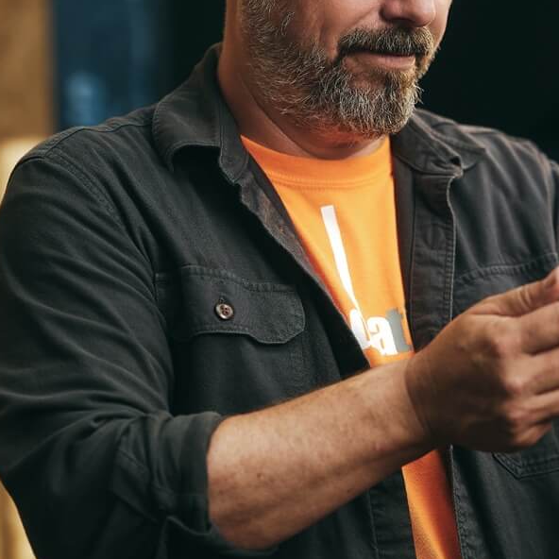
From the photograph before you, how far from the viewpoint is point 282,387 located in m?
1.72

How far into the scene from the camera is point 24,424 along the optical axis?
1584 millimetres

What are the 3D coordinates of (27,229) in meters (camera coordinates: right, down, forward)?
(-0.31, -0.06, 1.65)

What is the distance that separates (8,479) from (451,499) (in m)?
0.57

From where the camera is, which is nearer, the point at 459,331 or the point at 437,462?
the point at 459,331

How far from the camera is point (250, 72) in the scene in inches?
74.4

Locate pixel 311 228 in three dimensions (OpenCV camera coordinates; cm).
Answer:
(4, -7, 182)

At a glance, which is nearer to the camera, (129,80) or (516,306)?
(516,306)

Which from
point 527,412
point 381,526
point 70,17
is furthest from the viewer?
point 70,17

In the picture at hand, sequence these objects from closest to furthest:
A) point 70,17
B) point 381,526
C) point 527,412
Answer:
point 527,412 < point 381,526 < point 70,17

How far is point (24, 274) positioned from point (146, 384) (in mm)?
203

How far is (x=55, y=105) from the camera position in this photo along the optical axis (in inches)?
169

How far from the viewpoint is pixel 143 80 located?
4.35m

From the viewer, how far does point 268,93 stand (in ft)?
6.09

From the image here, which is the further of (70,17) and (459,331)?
(70,17)

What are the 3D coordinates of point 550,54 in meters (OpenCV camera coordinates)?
(0.98, -0.81, 4.71)

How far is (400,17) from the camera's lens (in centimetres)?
177

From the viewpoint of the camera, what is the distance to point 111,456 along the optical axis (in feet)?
4.91

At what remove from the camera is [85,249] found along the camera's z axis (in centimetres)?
164

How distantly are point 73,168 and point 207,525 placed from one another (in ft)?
1.61

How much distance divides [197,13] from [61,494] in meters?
3.15

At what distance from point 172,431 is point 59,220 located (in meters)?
0.32

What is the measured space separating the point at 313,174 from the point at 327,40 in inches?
7.6
